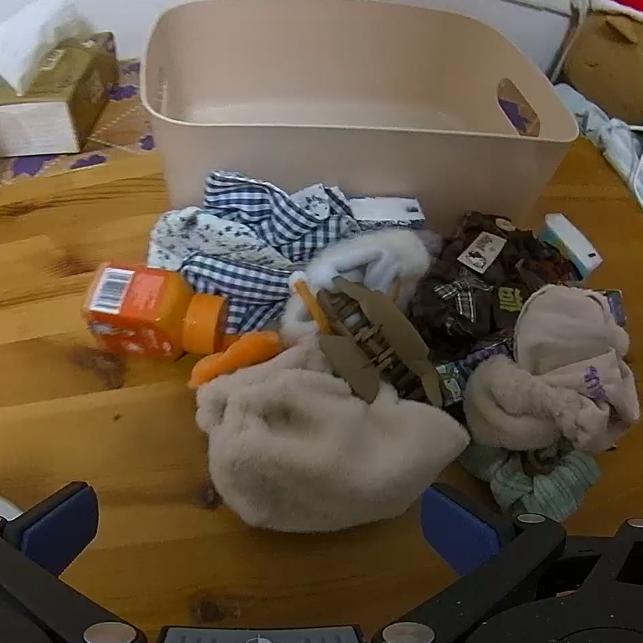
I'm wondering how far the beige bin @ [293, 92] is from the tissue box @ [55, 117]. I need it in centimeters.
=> about 21.4 centimeters
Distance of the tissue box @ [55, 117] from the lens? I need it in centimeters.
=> about 36.6 centimeters
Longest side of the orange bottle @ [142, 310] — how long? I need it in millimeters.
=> about 79 millimeters
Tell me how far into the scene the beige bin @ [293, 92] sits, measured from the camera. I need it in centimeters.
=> about 41.8 centimeters
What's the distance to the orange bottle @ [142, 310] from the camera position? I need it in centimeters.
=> about 26.8 centimeters
